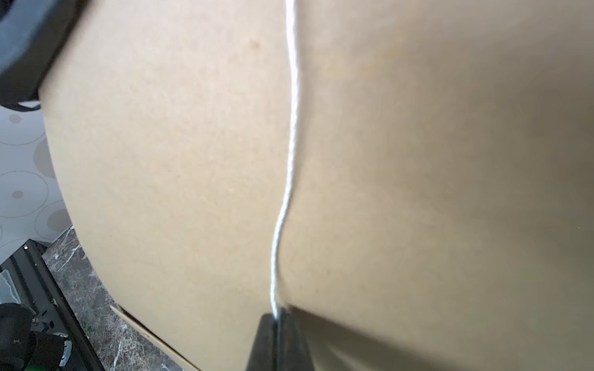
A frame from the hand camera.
depth of the point at x=271, y=186
Answer in cm.
Answer:
The camera is separated from the point at x=271, y=186 by 7.1 cm.
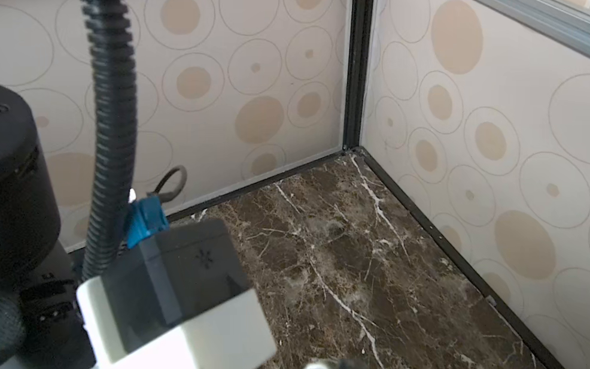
depth of the point at x=277, y=160
Answer in cm.
Answer:
The camera is separated from the point at x=277, y=160 by 89.6 cm.
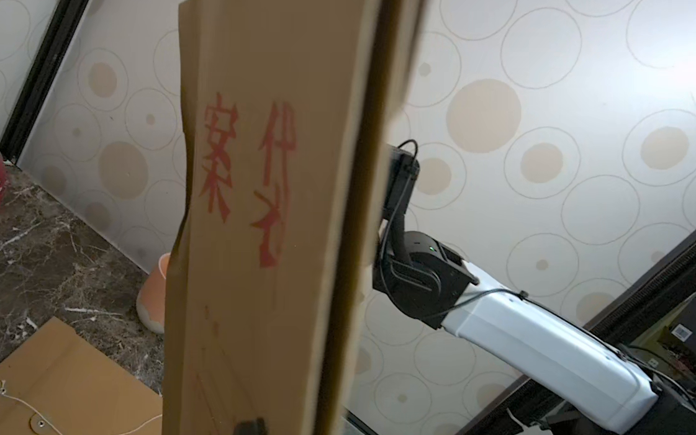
depth of the point at x=174, y=179
Answer in cm.
Answer:
The camera is separated from the point at x=174, y=179 by 73.4 cm.
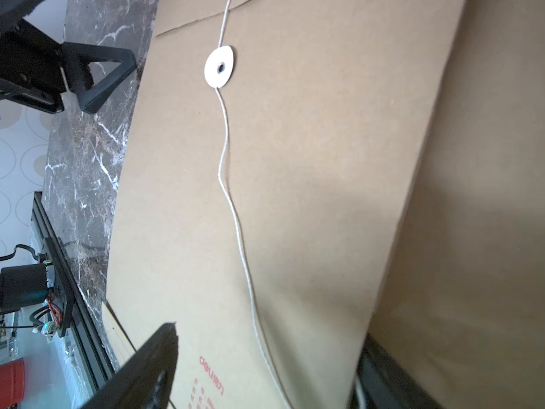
depth of the point at x=86, y=283
Answer in cm.
Answer:
The camera is separated from the point at x=86, y=283 by 30.6 cm.
